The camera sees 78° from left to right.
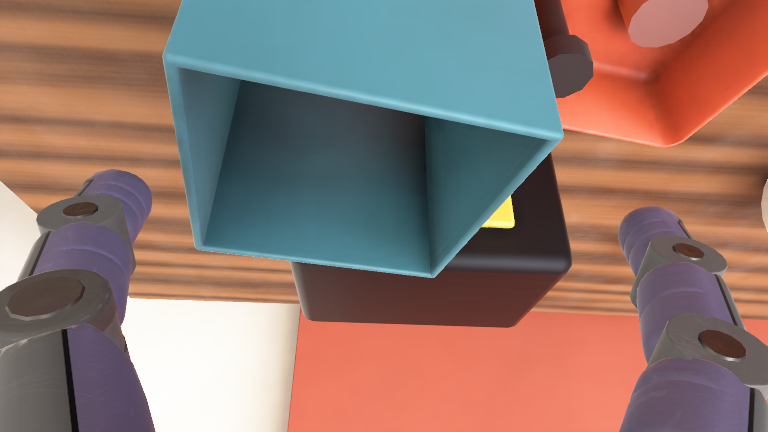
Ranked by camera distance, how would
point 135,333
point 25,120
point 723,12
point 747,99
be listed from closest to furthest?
point 723,12 < point 747,99 < point 25,120 < point 135,333

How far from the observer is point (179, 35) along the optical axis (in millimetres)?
97

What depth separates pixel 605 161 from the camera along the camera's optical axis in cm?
36.7

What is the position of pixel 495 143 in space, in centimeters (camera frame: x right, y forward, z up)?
(3.4, 14.4, 2.2)

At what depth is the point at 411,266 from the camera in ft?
0.61

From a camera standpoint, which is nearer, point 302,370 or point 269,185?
point 269,185

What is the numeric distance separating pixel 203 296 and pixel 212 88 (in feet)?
1.79

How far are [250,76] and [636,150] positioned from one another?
336mm

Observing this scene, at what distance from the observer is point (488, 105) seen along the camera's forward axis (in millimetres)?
111

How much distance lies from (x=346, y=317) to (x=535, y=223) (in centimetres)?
12.6

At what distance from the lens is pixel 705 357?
81mm

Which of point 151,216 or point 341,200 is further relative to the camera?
point 151,216

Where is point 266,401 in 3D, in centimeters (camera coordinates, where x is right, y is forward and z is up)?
(-18.6, 75.7, -29.3)

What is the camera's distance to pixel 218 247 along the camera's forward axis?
0.17 meters

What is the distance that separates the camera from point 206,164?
14.9 cm

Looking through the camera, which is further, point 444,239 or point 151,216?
point 151,216

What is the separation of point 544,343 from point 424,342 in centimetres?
17.9

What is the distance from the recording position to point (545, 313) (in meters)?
0.73

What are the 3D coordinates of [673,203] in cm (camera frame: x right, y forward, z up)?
(25.3, 41.8, 1.1)

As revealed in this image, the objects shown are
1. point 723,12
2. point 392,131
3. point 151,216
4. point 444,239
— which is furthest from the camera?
point 151,216

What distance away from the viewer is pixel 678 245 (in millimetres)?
113

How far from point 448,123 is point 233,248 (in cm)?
9.5

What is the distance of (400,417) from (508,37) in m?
0.61
